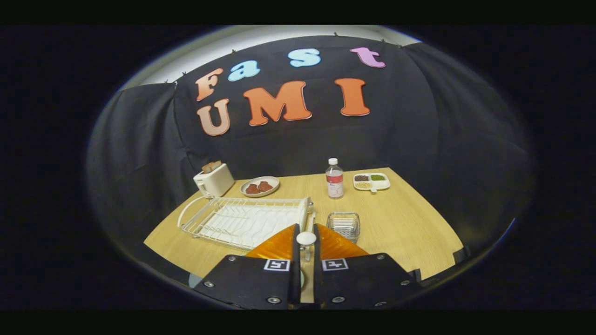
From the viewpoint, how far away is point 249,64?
59.0cm

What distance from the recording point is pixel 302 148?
77.3 cm

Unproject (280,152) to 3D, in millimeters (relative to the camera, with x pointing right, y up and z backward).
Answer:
(-116, 130, -800)

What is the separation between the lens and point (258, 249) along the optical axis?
0.09 metres

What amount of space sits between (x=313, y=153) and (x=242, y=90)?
56.4cm

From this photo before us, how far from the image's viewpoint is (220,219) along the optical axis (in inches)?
19.93

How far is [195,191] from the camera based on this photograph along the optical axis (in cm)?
94.8

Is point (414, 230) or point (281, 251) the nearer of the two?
point (281, 251)

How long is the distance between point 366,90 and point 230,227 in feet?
2.98

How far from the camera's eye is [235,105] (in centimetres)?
71.3

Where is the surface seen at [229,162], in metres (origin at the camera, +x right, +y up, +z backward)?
(-0.450, 0.082, -0.871)

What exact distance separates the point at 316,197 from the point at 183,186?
973mm

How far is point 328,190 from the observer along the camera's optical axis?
1.844 feet

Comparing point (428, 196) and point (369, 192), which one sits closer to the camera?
point (369, 192)

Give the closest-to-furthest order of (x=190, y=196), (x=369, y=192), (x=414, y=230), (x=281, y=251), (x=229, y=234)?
(x=281, y=251)
(x=414, y=230)
(x=229, y=234)
(x=369, y=192)
(x=190, y=196)

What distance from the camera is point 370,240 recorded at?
1.175 feet

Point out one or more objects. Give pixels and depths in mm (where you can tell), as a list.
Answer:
- toaster [213,180]: 641 mm
- bottle [334,179]: 520 mm
- divided tray [371,181]: 610 mm
- small wire basket [343,225]
- plate [195,280]
- white dish rack [244,217]: 510 mm

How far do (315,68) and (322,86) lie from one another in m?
0.13
